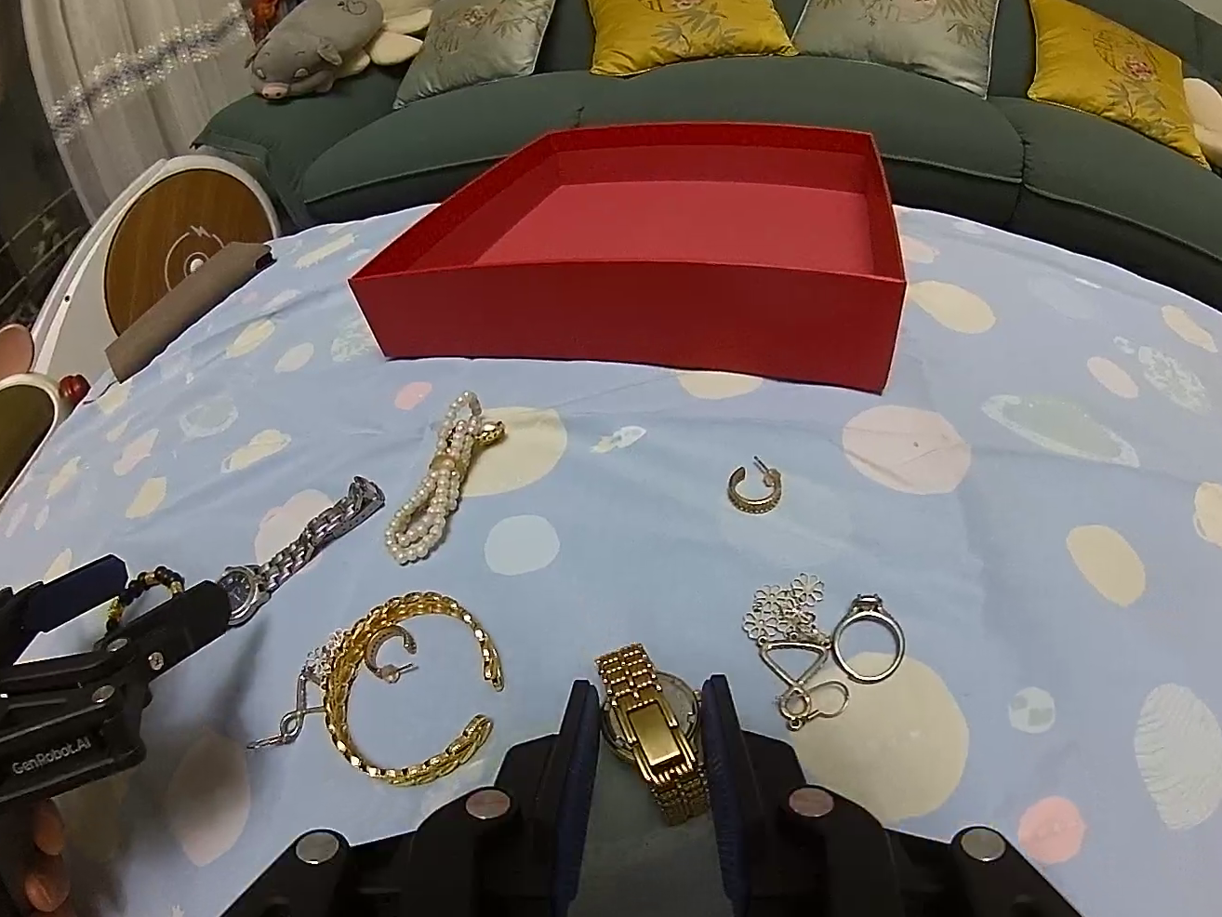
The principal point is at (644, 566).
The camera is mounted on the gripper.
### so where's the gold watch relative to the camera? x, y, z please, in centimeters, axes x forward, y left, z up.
12.9, 0.2, -3.9

